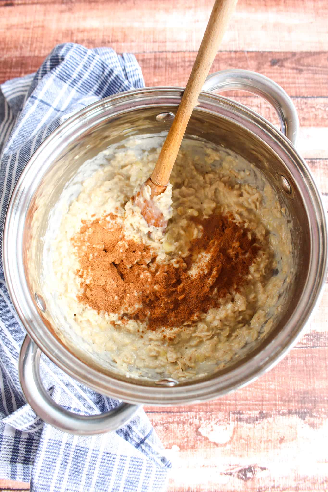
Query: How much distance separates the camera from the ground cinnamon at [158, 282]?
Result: Roughly 46.0 centimeters from the viewpoint.
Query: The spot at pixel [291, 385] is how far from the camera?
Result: Somewhere near 50.7 centimeters.
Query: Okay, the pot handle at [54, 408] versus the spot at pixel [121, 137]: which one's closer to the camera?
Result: the pot handle at [54, 408]
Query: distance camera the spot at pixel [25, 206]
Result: It's roughly 41.2 centimeters from the lens.
